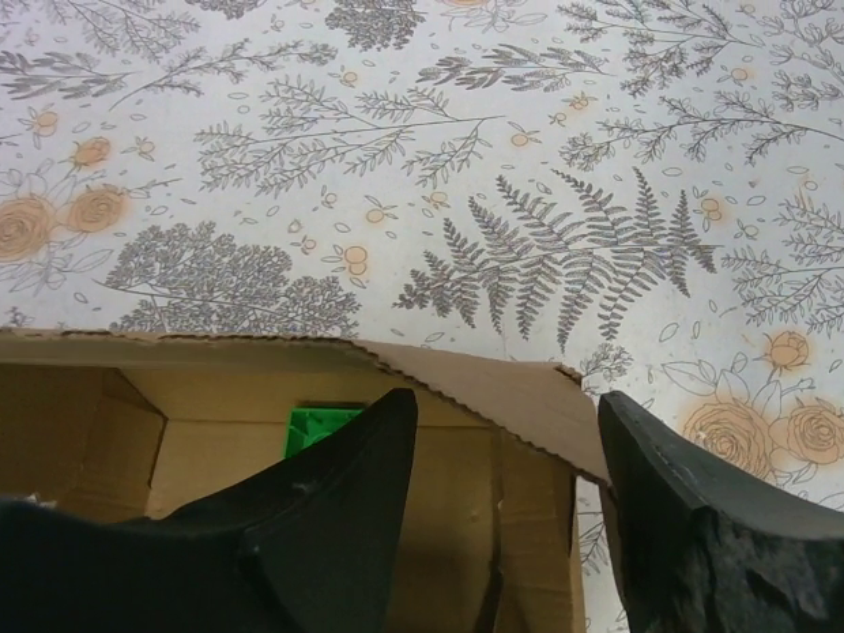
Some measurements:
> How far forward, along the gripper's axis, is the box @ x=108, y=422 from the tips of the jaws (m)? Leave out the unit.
0.038
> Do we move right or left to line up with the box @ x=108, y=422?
left
